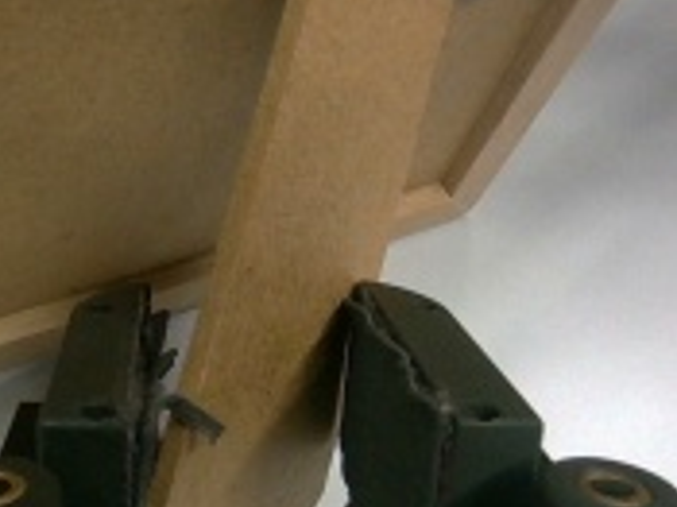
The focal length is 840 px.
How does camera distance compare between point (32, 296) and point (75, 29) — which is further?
point (32, 296)

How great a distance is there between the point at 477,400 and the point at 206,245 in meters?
0.07

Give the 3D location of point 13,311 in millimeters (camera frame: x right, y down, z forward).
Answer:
(-48, 8, 117)

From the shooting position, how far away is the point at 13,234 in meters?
0.11

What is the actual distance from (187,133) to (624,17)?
0.15 metres

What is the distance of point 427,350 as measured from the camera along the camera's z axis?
0.09 metres

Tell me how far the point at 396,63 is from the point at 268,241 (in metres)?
0.03

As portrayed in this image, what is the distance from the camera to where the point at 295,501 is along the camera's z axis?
103 millimetres

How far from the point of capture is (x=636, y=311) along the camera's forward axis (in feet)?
0.57

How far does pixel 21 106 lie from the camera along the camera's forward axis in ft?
0.32

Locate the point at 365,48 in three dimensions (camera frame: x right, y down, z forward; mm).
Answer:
(2, -20, 88)

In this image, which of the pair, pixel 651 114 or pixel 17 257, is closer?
pixel 17 257

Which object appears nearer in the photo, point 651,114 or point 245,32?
point 245,32

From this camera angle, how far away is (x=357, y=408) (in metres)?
0.10

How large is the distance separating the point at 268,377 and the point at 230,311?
0.045 feet

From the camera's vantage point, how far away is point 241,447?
0.08 meters

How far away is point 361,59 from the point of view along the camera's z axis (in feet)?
0.29

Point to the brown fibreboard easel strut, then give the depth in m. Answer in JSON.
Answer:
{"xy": [303, 253], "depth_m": 0.086}
